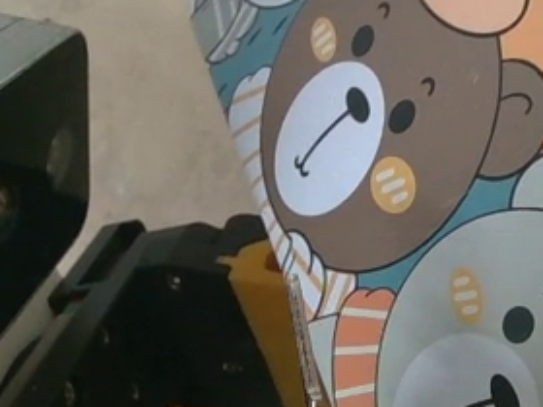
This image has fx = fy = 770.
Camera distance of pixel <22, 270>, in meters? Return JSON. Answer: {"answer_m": 0.128}
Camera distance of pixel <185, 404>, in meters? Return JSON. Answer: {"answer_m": 0.177}
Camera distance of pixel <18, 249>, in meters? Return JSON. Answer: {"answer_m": 0.125}
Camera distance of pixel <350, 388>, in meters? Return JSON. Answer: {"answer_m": 0.109}
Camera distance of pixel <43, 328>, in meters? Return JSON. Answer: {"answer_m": 0.166}
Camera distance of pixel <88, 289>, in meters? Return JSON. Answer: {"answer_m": 0.169}
